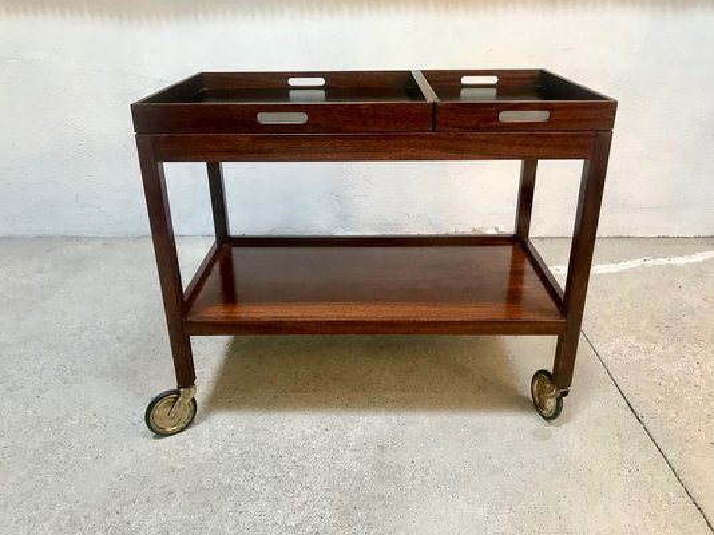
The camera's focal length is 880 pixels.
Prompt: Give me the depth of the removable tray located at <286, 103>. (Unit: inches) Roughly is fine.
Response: About 55 inches

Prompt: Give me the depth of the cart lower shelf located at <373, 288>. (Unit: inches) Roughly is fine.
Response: About 67 inches

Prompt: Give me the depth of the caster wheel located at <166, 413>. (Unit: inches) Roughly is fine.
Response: About 62 inches

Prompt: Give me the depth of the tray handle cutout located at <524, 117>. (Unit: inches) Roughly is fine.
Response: About 56 inches

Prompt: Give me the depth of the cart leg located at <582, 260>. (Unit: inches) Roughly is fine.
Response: About 59 inches

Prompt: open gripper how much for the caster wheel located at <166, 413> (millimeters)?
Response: About 92 millimeters

